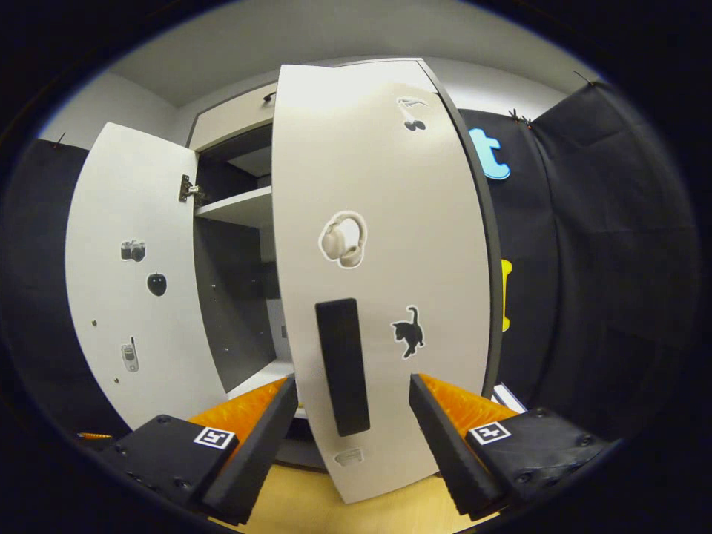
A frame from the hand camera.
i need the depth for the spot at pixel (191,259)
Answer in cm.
35.4
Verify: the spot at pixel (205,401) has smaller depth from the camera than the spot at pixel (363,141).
no
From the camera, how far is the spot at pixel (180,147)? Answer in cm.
30.0
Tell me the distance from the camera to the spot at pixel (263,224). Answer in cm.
58.9
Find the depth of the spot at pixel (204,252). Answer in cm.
39.9
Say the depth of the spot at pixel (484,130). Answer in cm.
72.4
